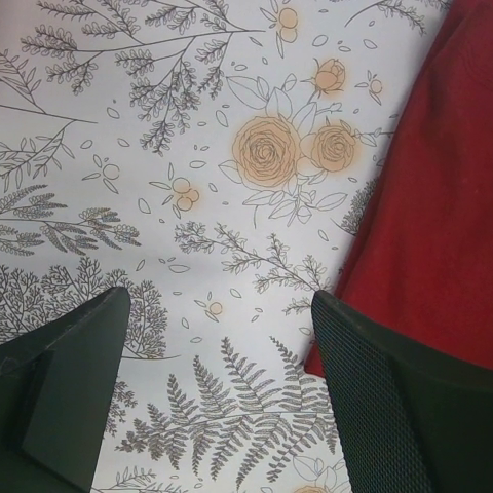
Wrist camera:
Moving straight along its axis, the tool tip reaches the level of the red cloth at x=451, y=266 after 2.8 inches.
